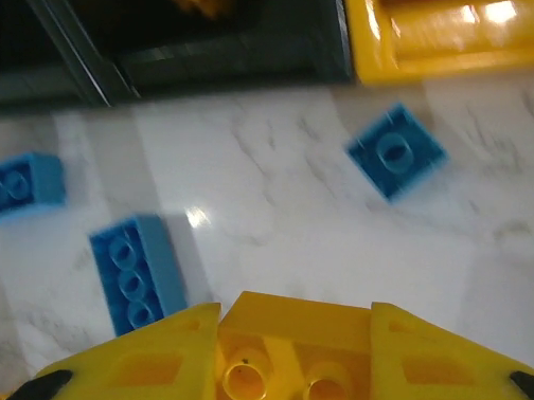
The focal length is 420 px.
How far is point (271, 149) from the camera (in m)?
0.21
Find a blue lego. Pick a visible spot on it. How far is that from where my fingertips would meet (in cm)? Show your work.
Where the fingertips would meet: pixel (292, 330), depth ≈ 9.3 cm
Blue lego: pixel (397, 155), depth ≈ 17.5 cm
Ahead = object depth − fingertip depth = 17.5 − 9.3 = 8.2 cm
Right of the fingertips ≈ 4.4 cm
Down from the fingertips ≈ -4.2 cm
Straight-line distance = √(ahead² + right² + down²) = √(8.2² + 4.4² + (-4.2)²) = 10.2 cm
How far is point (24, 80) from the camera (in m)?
0.21
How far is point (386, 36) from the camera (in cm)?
15.6
